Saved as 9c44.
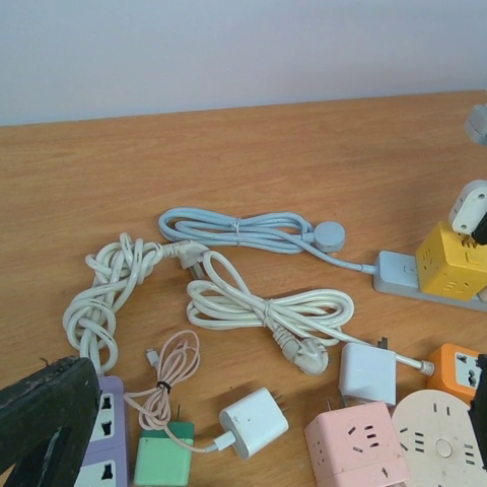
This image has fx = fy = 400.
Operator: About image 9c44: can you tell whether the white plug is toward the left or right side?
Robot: right
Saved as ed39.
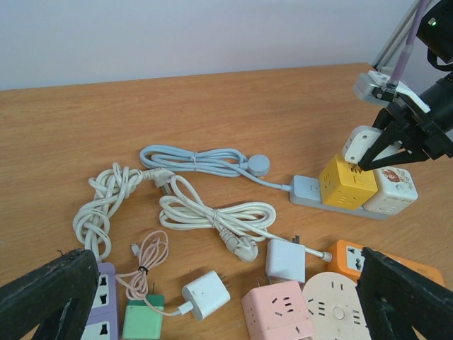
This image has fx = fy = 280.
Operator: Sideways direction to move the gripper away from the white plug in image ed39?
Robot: left
